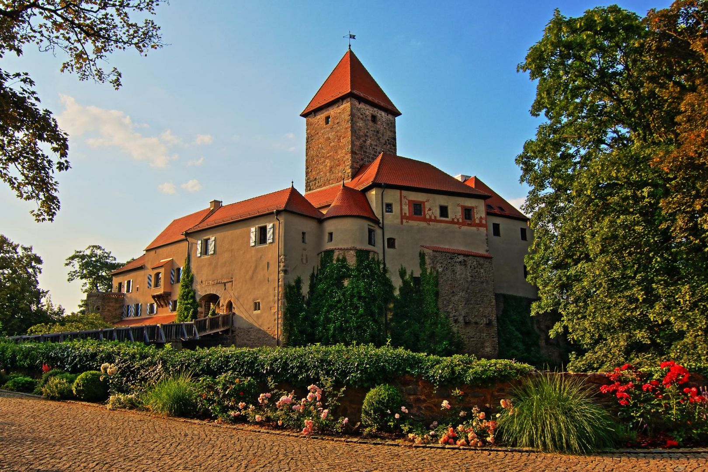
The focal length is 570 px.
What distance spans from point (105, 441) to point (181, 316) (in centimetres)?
2256

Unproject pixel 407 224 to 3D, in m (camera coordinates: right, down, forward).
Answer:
(2.77, -0.60, 29.58)

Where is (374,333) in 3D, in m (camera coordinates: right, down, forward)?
(0.94, 4.44, 25.72)

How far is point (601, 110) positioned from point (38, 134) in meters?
17.3

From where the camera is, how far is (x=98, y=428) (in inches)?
384

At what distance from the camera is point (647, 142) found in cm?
1739

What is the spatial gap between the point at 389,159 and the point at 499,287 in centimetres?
957

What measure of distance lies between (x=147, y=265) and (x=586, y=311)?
29566 millimetres

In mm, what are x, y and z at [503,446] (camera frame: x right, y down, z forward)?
(2345, 3304, 8875)

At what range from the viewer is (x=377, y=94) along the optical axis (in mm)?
36375

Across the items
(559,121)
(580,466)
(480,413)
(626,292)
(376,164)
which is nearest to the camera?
(580,466)

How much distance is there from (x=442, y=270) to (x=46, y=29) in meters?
22.4

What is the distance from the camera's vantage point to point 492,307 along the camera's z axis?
29312 millimetres

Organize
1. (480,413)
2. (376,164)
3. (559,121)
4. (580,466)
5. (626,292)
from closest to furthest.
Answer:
(580,466)
(480,413)
(626,292)
(559,121)
(376,164)

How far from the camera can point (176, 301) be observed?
1358 inches

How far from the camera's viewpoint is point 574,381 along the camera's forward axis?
9430 millimetres

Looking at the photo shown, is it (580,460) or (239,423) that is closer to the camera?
(580,460)

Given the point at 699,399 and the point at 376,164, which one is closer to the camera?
the point at 699,399

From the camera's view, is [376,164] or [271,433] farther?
[376,164]

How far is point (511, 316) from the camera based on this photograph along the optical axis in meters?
31.3

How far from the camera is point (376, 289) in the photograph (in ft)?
88.4

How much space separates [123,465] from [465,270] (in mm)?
23618

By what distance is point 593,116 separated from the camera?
19.5 meters
